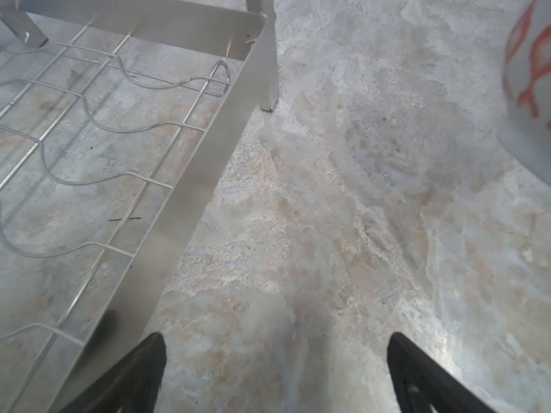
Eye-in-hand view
Seen from the camera, the point at <359, 149> lies at a depth of 181mm.
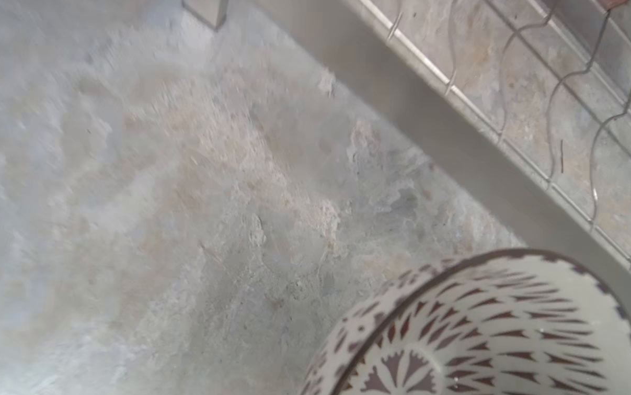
Seen from the camera, the point at <148, 212> lies at a depth of 157mm.
